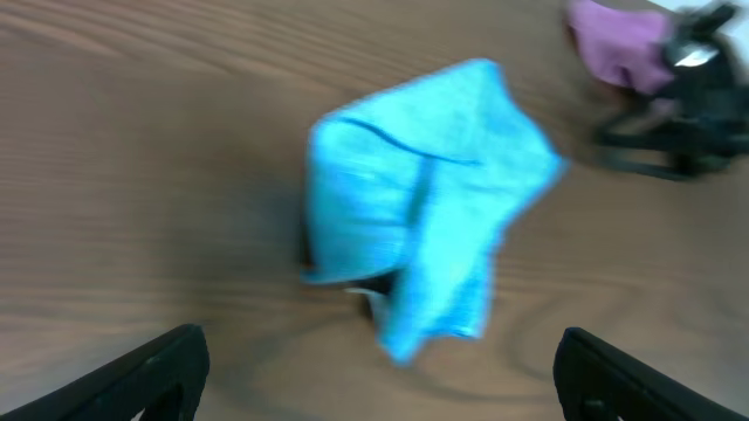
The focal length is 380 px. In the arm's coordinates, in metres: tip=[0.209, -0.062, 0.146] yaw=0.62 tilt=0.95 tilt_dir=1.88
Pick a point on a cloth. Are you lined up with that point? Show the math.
Cloth: pixel (404, 185)
Going straight down, the gripper lands at: (268, 367)
Offset right in the image ≈ 0.090 m
Offset up in the image ≈ 0.140 m
Image right, in the arm's axes = (cos(yaw), sin(yaw)) = (cos(0.62), sin(0.62)) = (0.814, 0.581)
Image up, in the arm's axes = (-sin(yaw), cos(yaw)) = (-0.581, 0.814)
Move = offset right * image right + offset up * image up = 0.090 * (0.814, 0.581) + 0.140 * (-0.581, 0.814) = (-0.008, 0.166) m
Goal = tip + move = (0.209, -0.062) + (-0.008, 0.166) = (0.201, 0.104) m
Length of the move = sqrt((-0.008)^2 + 0.166^2) = 0.166 m
Lined up (within 0.02 m)? 0.166 >= 0.02, so no
